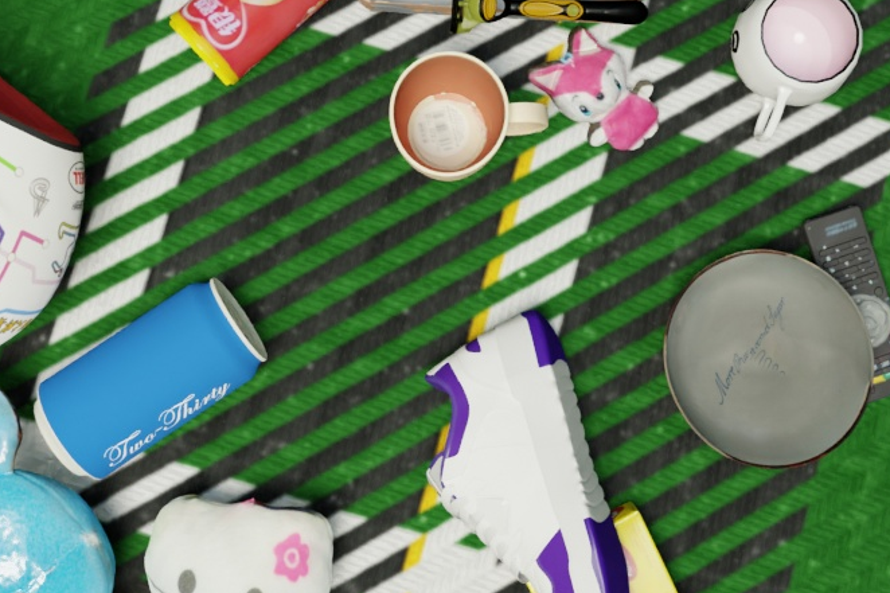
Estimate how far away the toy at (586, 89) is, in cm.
91.2
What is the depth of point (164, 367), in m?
0.82
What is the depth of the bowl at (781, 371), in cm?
88.2
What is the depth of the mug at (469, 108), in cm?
87.5
